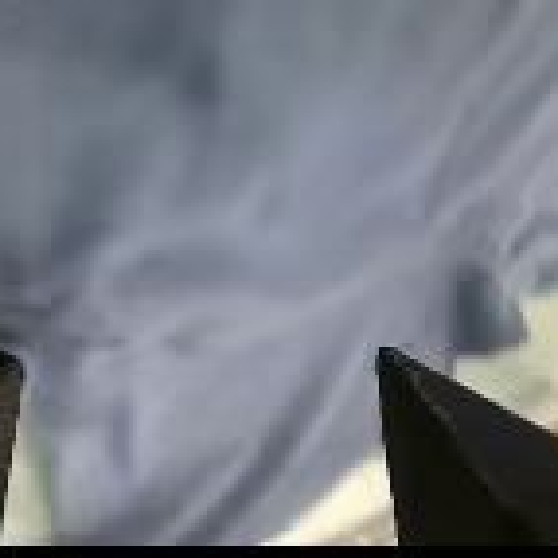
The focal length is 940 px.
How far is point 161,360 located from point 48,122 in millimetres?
80

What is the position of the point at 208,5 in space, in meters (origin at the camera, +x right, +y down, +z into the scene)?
(-0.012, -0.045, 0.153)

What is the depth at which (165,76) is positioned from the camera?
156 mm

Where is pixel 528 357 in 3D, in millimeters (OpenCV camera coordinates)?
(106, 33, 411)

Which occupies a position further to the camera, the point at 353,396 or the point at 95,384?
the point at 353,396

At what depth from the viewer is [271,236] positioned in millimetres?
210

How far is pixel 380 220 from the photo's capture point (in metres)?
0.242

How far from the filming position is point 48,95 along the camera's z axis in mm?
142

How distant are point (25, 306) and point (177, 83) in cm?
4.9

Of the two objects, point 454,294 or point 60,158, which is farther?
point 454,294

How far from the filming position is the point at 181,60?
156 millimetres

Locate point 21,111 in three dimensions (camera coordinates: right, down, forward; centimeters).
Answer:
(-3.9, -2.6, 14.0)

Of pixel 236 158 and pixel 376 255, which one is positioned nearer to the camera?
pixel 236 158

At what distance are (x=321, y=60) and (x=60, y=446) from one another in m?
0.100

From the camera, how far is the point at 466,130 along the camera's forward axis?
0.243 metres

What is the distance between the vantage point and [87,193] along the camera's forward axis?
161 millimetres

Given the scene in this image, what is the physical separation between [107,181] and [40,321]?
0.031 meters

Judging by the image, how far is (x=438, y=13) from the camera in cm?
20.1

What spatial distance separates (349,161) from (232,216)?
1.35 inches

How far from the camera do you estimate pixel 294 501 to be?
0.324 m

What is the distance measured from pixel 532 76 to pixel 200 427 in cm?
12.7
